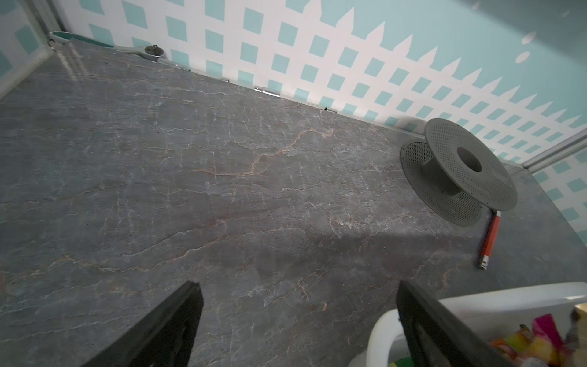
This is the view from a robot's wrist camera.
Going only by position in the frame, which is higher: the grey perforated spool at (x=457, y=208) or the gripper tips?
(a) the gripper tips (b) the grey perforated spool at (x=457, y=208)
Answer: b
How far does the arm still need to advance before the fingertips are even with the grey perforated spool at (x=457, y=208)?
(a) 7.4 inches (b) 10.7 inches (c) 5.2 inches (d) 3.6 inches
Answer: b
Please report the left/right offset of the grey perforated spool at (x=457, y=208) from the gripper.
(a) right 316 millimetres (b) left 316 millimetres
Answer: a
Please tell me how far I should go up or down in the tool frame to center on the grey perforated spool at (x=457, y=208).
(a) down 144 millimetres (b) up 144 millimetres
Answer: a
